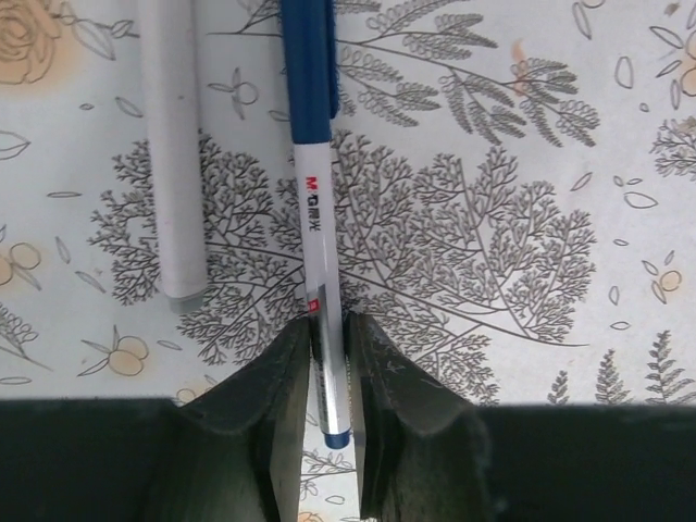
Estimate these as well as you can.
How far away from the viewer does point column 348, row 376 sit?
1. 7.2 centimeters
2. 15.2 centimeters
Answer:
2.
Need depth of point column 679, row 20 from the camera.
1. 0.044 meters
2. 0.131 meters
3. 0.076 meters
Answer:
2.
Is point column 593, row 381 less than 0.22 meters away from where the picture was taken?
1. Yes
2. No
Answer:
1.
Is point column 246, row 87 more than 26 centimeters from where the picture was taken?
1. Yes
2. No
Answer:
2.
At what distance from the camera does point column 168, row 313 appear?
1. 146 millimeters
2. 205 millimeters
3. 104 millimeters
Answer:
1.
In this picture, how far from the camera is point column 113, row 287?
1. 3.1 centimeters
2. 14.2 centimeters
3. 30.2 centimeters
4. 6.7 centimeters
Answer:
2.
